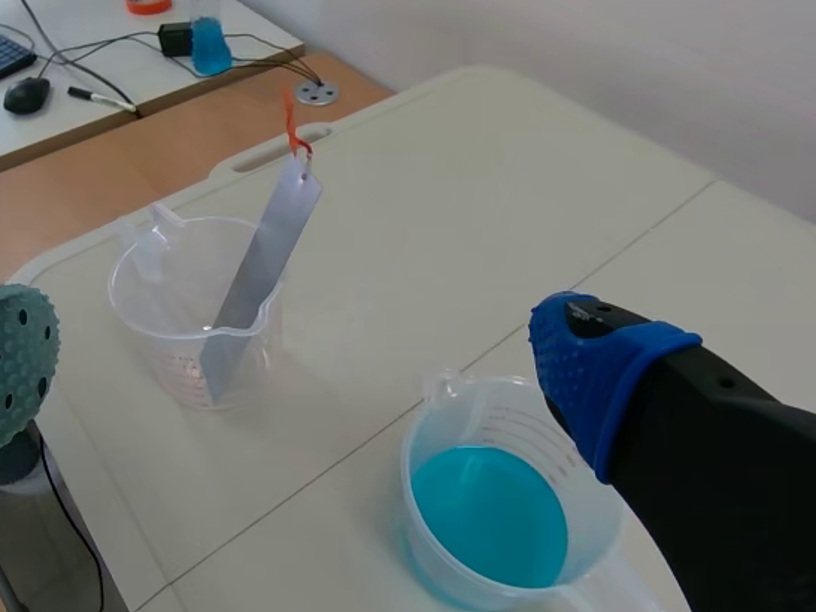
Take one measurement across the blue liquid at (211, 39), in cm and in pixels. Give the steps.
Physical size ≈ 8.7 cm
Edge pixels: (210, 18), (213, 73)
Size in pixels = √((213 − 210)² + (73 − 18)²) = 55 px
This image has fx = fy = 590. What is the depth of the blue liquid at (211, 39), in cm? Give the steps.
Distance from the camera = focal length × physical size ÷ size in pixels = 590 × 8.7 ÷ 55 = 93.3 cm
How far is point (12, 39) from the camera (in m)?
1.086
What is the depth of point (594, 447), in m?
0.095
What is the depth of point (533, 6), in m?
0.711
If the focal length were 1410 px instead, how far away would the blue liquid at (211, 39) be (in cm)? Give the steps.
Distance from the camera = focal length × physical size ÷ size in pixels = 1410 × 8.7 ÷ 55 = 223.0 cm
